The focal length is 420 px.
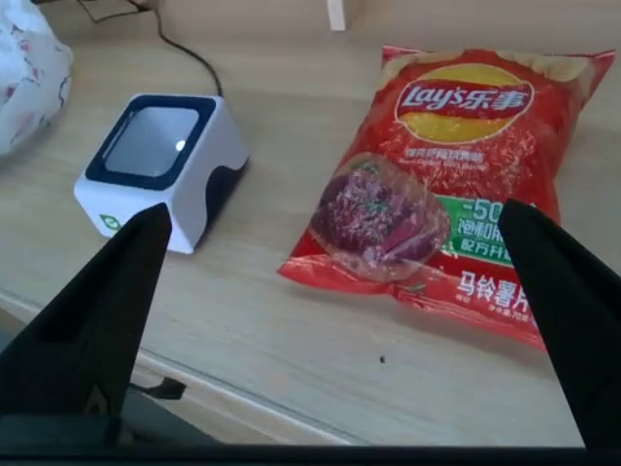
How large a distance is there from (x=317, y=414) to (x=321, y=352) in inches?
1.46

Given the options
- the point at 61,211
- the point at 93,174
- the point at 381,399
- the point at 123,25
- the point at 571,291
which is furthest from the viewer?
the point at 123,25

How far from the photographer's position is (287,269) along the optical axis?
27.5cm

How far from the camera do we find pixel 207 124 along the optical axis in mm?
316

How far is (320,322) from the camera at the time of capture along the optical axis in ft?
0.916

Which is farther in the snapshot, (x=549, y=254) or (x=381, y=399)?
(x=381, y=399)

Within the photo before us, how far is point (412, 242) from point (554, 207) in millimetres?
89

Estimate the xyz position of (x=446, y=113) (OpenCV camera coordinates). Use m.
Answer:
(0.087, -0.076, 0.268)

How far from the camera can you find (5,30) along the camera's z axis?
0.528 m

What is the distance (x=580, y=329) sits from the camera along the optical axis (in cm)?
8.7

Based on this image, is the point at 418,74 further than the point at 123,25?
No

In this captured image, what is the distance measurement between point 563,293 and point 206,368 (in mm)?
235

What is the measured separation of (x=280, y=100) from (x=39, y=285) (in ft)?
0.903

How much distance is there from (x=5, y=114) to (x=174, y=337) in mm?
319

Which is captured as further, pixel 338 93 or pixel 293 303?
pixel 338 93

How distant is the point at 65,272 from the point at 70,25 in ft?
1.648

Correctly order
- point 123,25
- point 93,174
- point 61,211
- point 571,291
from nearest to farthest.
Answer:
point 571,291, point 93,174, point 61,211, point 123,25

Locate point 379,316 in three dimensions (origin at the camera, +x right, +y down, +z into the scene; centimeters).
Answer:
(4.5, 5.4, 27.4)

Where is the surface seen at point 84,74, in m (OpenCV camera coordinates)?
(-0.296, -0.208, 0.548)

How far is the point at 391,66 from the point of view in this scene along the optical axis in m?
0.322

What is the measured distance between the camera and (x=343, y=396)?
0.251 metres

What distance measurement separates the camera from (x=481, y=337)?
254 mm

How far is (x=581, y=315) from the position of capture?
0.087 metres
